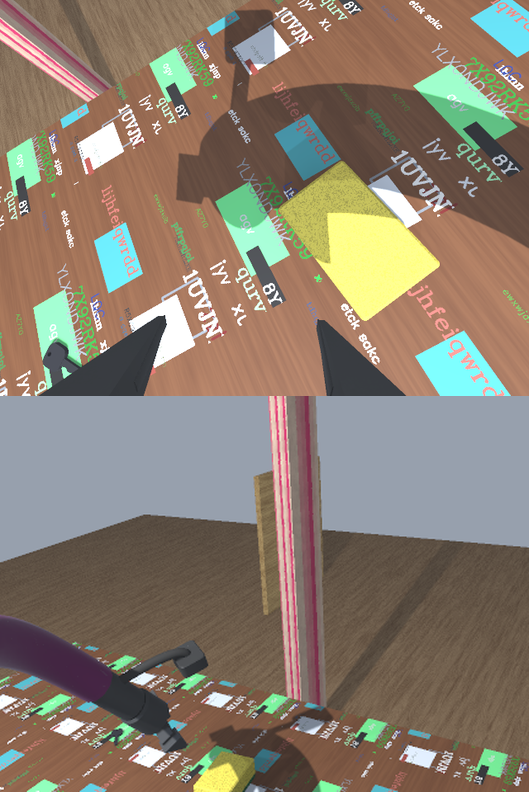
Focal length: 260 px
what is distance of the sponge @ [357, 240] to the camera
(Unit: cm) Use a full sentence.
The camera depth at the sponge @ [357, 240] is 17.1 cm.
Camera-to-key @ [59, 358] range (cm)? Use a full sentence.
The key @ [59, 358] appears at a camera distance of 22.6 cm.
What is the Euclidean distance between the key @ [59, 358] and point [257, 50] (cm)? Use a full sentence.
distance from the key @ [59, 358] to point [257, 50] is roughly 34.7 cm
